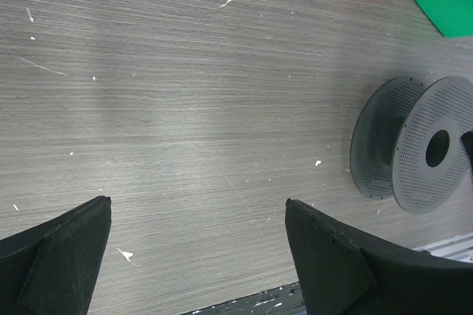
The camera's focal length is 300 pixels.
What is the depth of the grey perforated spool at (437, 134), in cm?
41.1
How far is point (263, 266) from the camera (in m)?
0.423
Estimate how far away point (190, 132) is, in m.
0.325
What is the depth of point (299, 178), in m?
0.409
